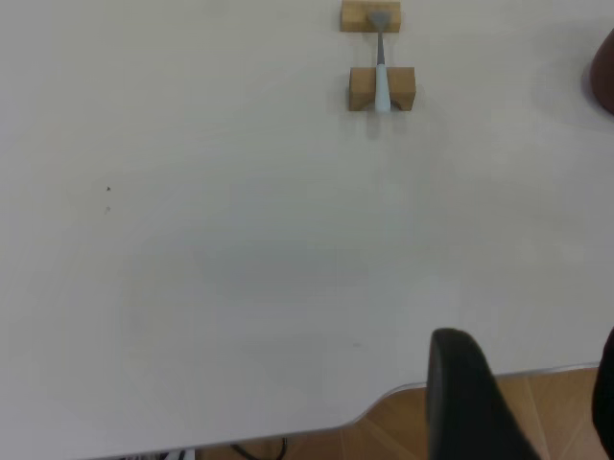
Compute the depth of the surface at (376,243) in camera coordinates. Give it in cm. 51.7 cm
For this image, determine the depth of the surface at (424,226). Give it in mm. 524 mm
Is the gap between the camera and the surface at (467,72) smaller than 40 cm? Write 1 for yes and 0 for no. 0
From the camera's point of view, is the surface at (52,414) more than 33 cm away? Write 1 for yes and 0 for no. 1
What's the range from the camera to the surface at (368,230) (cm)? 52.3 cm
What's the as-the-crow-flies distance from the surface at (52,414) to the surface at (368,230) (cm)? 29.6 cm
